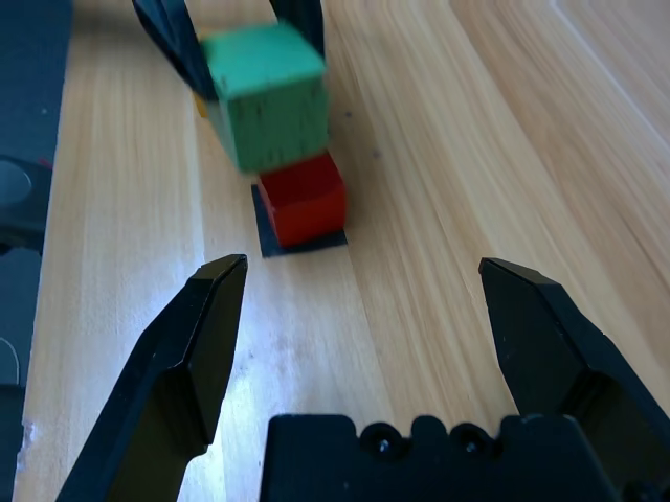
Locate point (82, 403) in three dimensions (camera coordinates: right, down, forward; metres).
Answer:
(-0.118, 0.073, 0.195)

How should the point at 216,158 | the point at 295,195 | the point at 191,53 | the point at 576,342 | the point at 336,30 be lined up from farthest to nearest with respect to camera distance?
1. the point at 336,30
2. the point at 216,158
3. the point at 295,195
4. the point at 191,53
5. the point at 576,342

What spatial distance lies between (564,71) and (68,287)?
1.224 feet

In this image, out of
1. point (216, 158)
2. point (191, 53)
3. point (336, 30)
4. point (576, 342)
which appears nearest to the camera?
point (576, 342)

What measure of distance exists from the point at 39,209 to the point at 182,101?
23.0 centimetres

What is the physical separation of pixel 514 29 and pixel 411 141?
0.525 ft

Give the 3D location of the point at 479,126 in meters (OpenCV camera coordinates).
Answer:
(0.105, -0.087, 0.286)

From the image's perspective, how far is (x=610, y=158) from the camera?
267 mm

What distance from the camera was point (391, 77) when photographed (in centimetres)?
31.4

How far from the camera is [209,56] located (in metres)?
0.164

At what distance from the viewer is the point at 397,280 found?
0.751 ft

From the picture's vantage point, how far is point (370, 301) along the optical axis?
223mm

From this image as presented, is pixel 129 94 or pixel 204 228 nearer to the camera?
pixel 204 228

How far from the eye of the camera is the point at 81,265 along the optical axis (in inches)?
9.26

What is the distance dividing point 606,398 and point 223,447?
0.526 ft

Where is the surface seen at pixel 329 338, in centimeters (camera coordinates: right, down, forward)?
(0.0, 4.5, 21.4)

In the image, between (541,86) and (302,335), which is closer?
(302,335)

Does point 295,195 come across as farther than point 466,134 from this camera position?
No

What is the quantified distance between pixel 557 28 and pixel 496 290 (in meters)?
0.329

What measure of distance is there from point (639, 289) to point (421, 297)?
117 mm

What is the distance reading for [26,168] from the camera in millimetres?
429

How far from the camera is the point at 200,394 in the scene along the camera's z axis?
3.37 inches

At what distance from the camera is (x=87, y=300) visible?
0.735 ft
